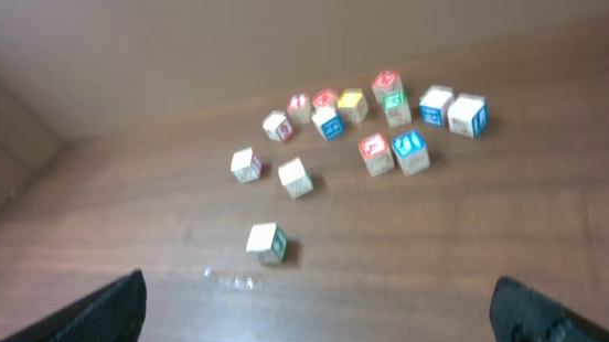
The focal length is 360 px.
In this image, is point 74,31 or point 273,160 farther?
point 74,31

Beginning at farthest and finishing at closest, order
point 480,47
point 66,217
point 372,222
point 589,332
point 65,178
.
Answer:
1. point 65,178
2. point 66,217
3. point 480,47
4. point 372,222
5. point 589,332

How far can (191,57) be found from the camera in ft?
2.225

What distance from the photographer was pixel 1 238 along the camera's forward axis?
735 millimetres

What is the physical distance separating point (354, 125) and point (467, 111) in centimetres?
16.1

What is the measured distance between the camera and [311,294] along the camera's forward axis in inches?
13.81

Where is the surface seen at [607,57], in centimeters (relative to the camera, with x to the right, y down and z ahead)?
(35.3, -13.2, 39.5)

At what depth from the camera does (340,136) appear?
504 mm

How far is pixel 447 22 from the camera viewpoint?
0.510 metres

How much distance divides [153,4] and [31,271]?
0.485 metres

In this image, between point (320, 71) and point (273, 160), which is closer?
point (273, 160)

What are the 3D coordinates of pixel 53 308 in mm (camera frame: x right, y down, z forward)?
(-345, 189, 508)

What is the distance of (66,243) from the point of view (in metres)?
0.616

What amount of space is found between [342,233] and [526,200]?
0.181 meters

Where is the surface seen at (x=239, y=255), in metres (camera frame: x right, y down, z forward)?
(-0.076, 0.099, 0.428)

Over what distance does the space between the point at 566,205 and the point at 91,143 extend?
97.5 centimetres

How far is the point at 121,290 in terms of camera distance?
8.6 centimetres

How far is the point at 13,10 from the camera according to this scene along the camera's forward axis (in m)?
0.698

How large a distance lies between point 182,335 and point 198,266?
0.084 m

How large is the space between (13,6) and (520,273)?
920 mm

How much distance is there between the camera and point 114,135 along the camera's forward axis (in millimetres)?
879

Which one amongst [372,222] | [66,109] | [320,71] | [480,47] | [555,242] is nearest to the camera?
[555,242]

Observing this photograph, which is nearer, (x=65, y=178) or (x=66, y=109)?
(x=65, y=178)
